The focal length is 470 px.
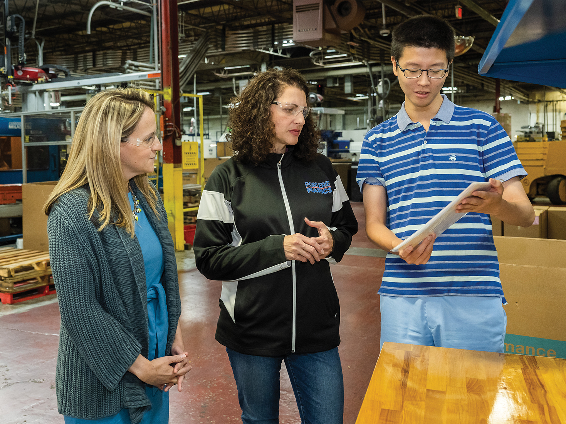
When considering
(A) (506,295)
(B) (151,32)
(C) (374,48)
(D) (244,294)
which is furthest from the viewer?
(C) (374,48)

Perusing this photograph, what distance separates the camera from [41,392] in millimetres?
3048

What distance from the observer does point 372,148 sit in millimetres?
1731

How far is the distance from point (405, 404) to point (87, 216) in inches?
38.7

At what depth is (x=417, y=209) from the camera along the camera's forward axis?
158 centimetres

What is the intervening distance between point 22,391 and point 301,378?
90.7 inches

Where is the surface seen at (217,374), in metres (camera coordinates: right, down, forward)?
(-0.46, 1.13, 3.29)

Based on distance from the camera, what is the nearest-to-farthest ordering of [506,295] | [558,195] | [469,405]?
[469,405], [506,295], [558,195]

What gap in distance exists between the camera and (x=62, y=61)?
45.2 ft

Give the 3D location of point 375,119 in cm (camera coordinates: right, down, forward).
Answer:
(252, -255, 1297)

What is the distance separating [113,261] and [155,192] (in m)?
0.43

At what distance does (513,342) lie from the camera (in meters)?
2.63

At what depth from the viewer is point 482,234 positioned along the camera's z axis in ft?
5.11

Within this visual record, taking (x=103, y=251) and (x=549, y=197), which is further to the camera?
(x=549, y=197)

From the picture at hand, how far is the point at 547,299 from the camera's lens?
2464 mm

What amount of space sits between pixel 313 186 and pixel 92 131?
2.47ft

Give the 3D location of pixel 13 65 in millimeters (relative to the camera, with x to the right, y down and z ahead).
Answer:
(-4683, -2549, 8244)

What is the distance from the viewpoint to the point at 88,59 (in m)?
13.0

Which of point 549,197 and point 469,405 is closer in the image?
point 469,405

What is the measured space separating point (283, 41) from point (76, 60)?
21.5 ft

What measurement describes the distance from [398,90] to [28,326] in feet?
60.7

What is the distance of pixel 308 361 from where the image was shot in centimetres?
164
